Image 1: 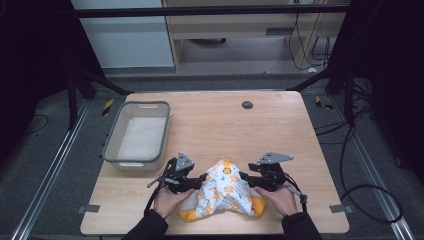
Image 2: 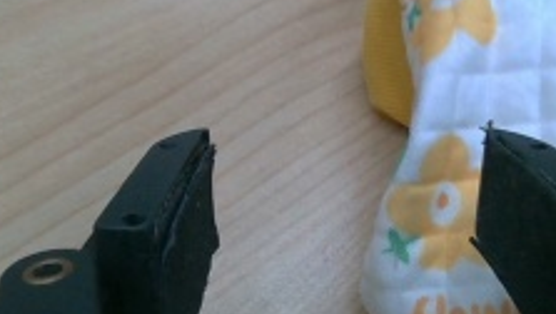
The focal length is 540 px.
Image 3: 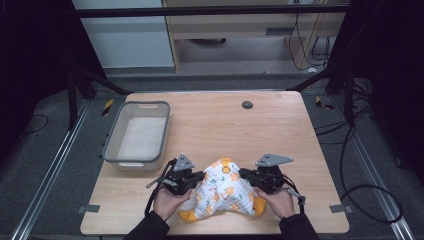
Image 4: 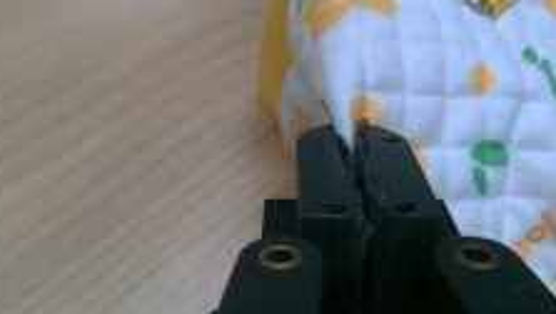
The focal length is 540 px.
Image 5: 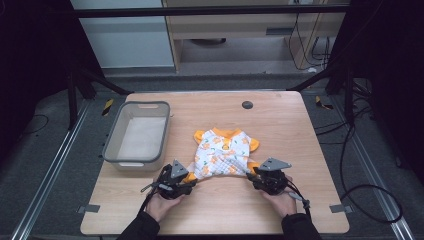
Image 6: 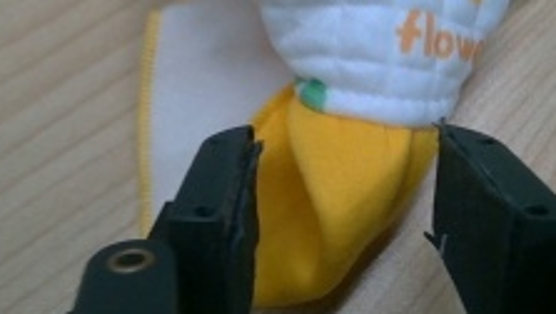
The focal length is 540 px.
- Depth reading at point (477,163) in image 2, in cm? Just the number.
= 11.9
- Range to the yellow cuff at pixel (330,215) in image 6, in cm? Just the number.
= 8.7
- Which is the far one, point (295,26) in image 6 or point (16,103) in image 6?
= point (16,103) in image 6
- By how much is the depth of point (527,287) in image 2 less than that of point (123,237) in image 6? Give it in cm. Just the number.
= 4.3
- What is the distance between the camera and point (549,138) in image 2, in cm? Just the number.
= 11.6
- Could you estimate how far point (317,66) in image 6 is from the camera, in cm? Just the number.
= 9.4
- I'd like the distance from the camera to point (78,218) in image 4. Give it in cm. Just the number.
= 17.7
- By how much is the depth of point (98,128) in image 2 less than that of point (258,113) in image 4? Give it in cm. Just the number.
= 2.9
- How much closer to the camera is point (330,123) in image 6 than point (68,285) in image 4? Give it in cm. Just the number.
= 7.3
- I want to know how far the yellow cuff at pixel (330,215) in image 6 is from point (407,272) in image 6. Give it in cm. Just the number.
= 3.9
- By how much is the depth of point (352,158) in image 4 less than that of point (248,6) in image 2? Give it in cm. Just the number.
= 10.5
